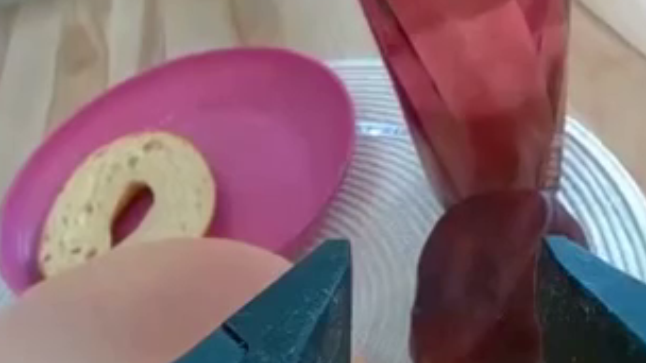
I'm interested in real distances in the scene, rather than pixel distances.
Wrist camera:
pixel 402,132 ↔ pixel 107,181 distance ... 170 mm.
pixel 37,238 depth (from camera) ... 398 mm.
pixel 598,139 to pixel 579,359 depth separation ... 254 mm.
